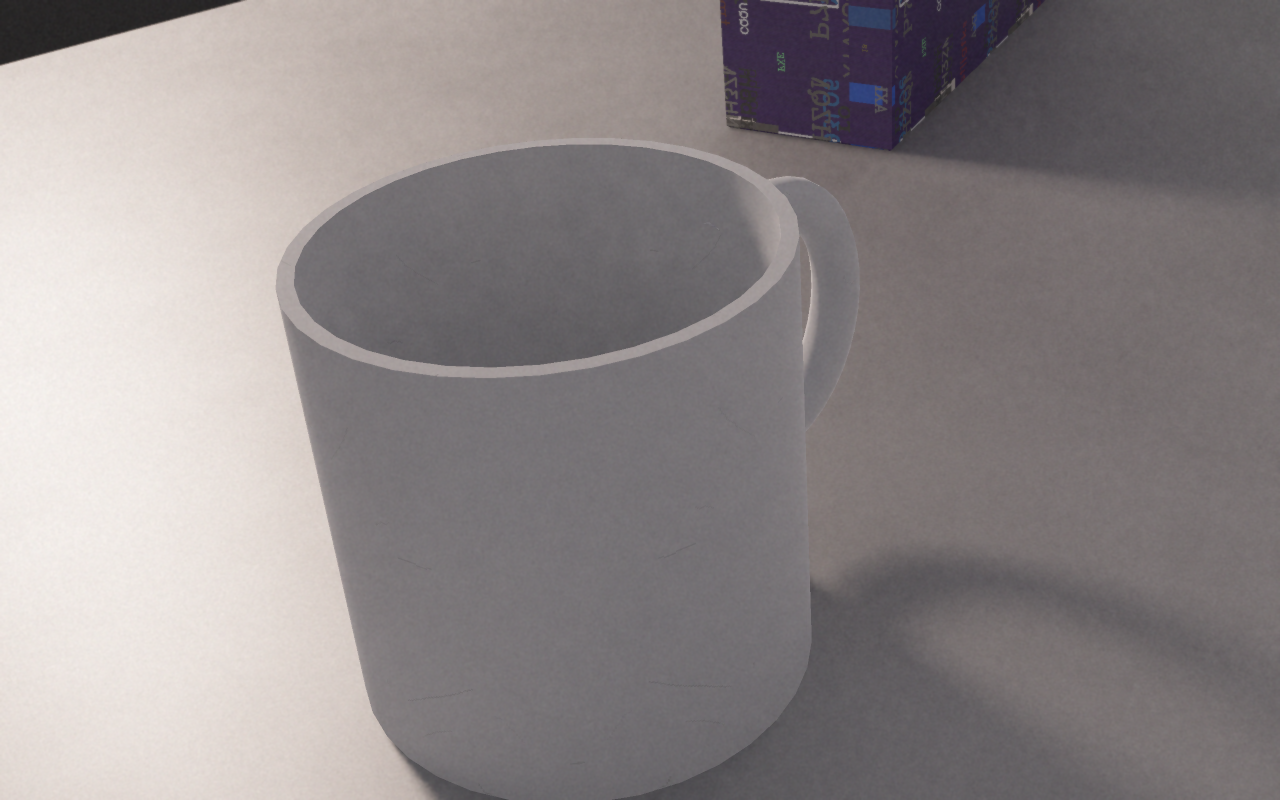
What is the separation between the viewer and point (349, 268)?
293 millimetres

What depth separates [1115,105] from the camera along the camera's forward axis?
1.699 ft

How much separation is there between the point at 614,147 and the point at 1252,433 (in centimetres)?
16.0

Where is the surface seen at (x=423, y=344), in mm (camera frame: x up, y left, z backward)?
(11, 42, -315)

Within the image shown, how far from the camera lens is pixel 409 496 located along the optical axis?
0.823 feet

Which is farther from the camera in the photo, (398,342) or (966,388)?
(966,388)

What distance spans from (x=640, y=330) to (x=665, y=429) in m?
0.081

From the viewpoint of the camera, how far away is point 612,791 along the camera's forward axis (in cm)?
27.8

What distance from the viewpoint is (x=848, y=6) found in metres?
0.483

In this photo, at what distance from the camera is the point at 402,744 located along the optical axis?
0.292 m

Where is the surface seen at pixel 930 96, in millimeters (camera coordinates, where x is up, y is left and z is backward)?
(98, -94, -520)

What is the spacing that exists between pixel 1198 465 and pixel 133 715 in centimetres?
22.6

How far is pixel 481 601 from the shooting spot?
257mm

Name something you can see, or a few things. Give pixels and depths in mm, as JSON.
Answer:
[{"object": "mug", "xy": [579, 492], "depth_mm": 245}]

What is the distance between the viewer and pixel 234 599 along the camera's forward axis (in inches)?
13.22

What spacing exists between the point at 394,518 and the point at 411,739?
5.2 cm

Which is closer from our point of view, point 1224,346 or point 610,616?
point 610,616

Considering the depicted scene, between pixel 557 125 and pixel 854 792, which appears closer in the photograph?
pixel 854 792
